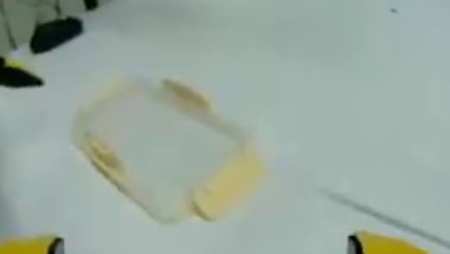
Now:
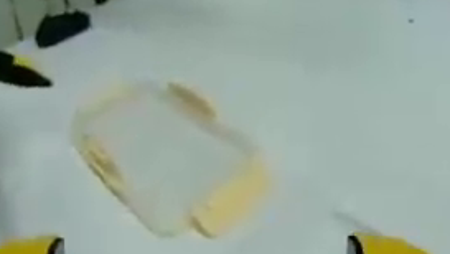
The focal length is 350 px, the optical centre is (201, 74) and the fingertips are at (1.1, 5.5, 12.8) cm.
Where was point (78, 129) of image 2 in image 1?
[80, 127]
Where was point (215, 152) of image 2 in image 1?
[210, 142]
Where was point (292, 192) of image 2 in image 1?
[287, 176]
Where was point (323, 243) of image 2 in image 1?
[318, 222]
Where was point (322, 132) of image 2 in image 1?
[313, 120]
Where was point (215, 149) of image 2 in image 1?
[210, 139]
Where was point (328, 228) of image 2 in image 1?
[324, 207]
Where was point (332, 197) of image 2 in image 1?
[325, 178]
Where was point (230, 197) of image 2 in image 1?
[227, 182]
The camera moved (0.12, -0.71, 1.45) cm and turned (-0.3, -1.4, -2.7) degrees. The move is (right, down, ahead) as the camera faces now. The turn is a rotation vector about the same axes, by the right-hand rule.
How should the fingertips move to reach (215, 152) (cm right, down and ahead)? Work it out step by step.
In image 1: (210, 142)
Lens distortion: too large to triangulate
Depth by eye ≈ 28.7 cm
Right of the camera = (x - centre x) · depth / focal length = (215 - 201) · 28.7 / 350 = 1.1 cm
Down from the camera = (y - centre y) · depth / focal length = (152 - 74) · 28.7 / 350 = 6.4 cm
Offset = (right, down, depth) - fingertips = (1.1, 6.4, 28.7) - (1.1, 5.5, 12.8) = (0.0, 0.9, 15.9) cm
Between the fingers? no
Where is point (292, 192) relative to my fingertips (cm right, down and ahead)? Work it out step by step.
In image 1: (287, 176)
Lens distortion: too large to triangulate
Depth by eye ≈ 24.1 cm
Right of the camera ≈ 6.7 cm
Down from the camera ≈ 8.7 cm
Offset = (right, down, depth) - fingertips = (6.7, 8.7, 24.1) - (1.1, 5.5, 12.8) = (5.6, 3.2, 11.3) cm
Between the fingers? no
